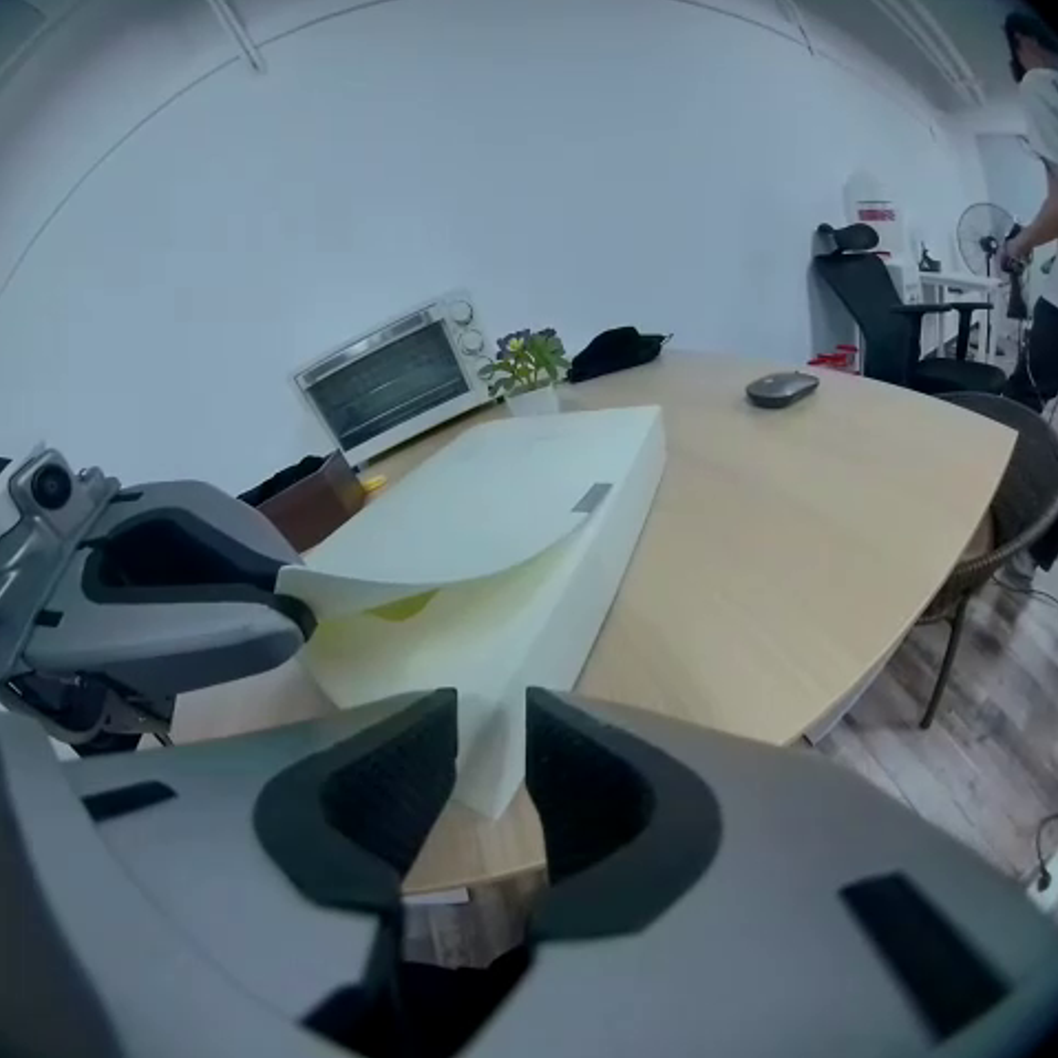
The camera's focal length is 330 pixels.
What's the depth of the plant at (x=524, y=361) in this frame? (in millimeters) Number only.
415
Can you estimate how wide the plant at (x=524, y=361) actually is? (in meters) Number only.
0.081
